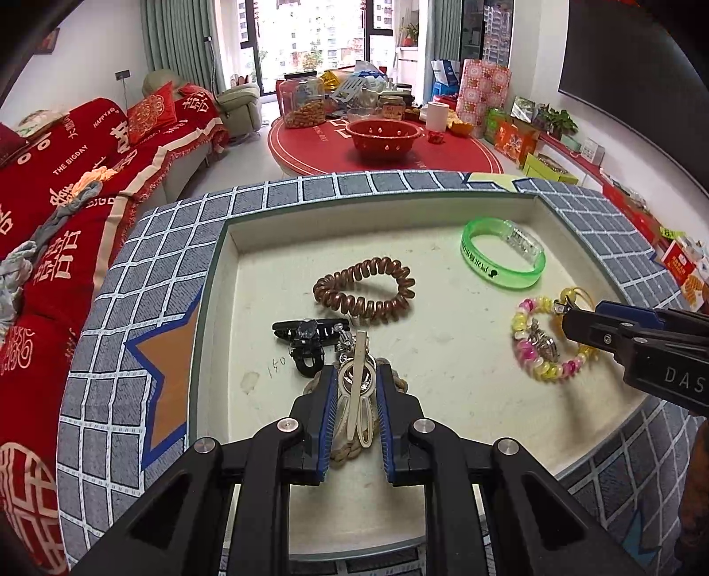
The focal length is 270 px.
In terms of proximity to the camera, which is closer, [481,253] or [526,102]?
[481,253]

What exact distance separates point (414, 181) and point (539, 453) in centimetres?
28.6

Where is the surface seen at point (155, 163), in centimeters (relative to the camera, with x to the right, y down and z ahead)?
(-88.6, -61.1, 83.5)

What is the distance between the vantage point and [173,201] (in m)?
1.087

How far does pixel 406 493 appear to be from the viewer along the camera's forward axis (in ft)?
0.345

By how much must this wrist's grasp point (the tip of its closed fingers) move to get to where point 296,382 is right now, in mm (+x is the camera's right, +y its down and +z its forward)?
(-33, 8, 11)

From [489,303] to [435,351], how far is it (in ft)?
0.187

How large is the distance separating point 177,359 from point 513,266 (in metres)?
0.260

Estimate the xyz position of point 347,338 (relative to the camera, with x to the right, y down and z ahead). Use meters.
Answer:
(-0.006, 0.019, 0.146)

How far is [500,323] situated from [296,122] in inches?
37.23

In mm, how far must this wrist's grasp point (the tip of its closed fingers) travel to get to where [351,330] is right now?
35

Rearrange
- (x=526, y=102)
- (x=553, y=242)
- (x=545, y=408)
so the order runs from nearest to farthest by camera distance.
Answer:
(x=545, y=408)
(x=553, y=242)
(x=526, y=102)

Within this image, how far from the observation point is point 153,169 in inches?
31.94

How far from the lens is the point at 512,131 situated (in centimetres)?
155.6

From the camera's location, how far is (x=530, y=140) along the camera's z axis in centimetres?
148.5

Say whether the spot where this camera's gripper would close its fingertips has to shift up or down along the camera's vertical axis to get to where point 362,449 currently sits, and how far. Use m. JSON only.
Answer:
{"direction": "down", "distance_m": 0.036}

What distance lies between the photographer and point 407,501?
4.05 inches

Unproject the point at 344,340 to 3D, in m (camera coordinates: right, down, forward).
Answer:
(-0.007, 0.020, 0.145)

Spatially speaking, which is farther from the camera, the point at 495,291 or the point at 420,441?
the point at 495,291

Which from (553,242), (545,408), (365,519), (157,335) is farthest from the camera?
(553,242)

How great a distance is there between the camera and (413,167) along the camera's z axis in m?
0.561

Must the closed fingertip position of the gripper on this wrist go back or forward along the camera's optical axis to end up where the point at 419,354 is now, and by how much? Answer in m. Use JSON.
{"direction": "forward", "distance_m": 0.020}

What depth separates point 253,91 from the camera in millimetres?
1644

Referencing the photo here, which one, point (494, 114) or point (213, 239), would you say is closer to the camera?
point (213, 239)

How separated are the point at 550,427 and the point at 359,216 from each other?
0.198m

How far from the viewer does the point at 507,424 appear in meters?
0.122

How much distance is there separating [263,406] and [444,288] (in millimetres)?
136
